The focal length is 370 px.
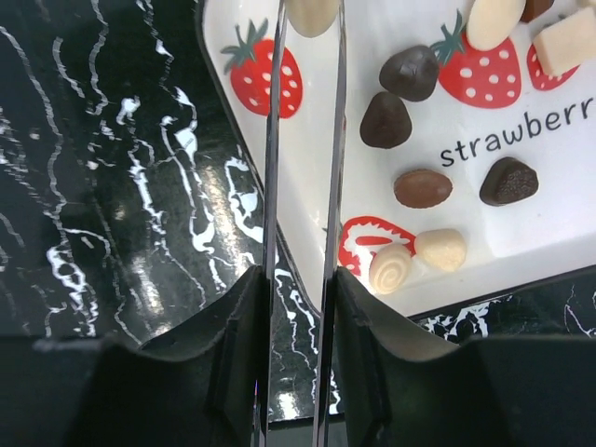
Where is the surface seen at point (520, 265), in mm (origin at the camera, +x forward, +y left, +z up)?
(253, -153, -27)

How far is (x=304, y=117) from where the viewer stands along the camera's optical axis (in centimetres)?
24.6

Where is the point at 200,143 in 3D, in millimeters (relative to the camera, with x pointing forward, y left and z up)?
(264, 73, 61)

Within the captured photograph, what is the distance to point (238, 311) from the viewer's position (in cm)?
9.5

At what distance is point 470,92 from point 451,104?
0.045 ft

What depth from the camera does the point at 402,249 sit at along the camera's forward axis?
0.261m

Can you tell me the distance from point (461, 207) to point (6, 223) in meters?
0.360

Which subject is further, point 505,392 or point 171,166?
point 171,166

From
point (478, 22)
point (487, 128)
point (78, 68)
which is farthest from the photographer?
point (78, 68)

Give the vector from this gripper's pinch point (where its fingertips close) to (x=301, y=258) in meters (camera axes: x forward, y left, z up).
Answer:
(0.116, -0.001, -0.003)

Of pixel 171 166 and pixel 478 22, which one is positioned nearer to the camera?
pixel 478 22

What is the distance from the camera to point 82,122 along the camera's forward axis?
269 mm

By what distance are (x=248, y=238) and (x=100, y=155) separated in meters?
0.129

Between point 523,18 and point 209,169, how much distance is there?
8.69 inches

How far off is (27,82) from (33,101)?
1.4 cm

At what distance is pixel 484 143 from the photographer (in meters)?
0.238

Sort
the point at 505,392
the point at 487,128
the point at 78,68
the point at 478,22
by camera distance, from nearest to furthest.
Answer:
1. the point at 505,392
2. the point at 478,22
3. the point at 487,128
4. the point at 78,68

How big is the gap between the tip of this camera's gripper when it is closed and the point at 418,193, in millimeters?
122

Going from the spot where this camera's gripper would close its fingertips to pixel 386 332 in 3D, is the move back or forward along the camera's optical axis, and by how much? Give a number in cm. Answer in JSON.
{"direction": "back", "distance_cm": 6.9}

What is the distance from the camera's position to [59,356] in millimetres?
33

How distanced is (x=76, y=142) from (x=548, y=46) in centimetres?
32.4

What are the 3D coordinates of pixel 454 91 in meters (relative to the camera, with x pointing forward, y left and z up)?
(0.232, -0.098, 0.087)

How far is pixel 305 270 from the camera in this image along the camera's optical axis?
26.7 centimetres

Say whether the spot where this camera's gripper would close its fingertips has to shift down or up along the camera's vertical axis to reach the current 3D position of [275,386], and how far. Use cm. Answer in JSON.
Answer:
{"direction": "down", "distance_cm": 11.9}

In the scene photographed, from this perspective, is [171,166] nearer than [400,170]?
No

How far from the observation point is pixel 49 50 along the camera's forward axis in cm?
25.7

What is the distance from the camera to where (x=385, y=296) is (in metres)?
0.271
